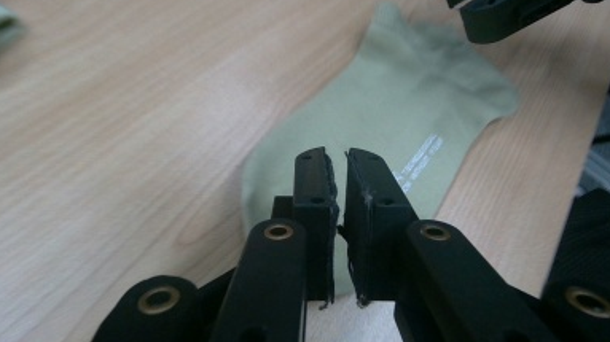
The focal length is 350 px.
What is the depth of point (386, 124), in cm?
17.2
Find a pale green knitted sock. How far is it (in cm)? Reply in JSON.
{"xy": [418, 94], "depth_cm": 18.4}
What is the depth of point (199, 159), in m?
0.146
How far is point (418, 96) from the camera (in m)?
0.183
